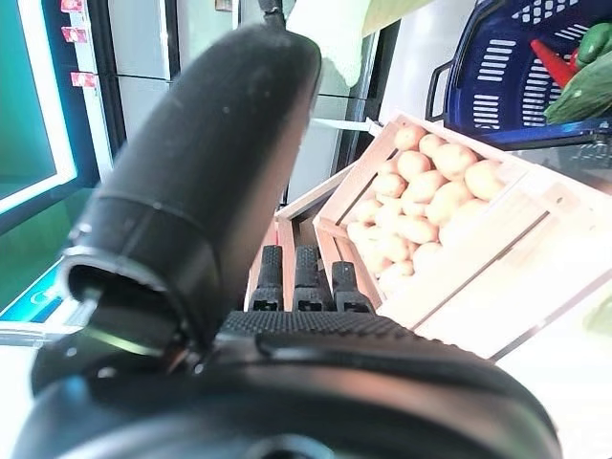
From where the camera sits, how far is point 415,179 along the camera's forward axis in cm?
51.8

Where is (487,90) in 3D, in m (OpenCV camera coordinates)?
(0.420, -0.285, 0.584)

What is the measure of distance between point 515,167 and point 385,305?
0.227 m

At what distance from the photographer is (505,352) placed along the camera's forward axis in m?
0.342

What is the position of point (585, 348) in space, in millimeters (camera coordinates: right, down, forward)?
(299, 116, 276)

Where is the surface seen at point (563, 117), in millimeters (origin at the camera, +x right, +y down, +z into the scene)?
(506, -202, 506)

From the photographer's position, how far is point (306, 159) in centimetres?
151.3

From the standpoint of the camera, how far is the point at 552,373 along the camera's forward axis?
0.960 ft

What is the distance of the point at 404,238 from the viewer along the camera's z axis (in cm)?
49.8

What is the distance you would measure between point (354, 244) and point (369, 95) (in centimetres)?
120.7

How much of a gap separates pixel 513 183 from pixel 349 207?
14.62 inches

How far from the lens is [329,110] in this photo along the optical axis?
1.474m

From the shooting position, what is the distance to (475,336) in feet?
1.236

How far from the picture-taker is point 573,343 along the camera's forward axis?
0.287 m

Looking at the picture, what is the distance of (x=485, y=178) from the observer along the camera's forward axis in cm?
37.7
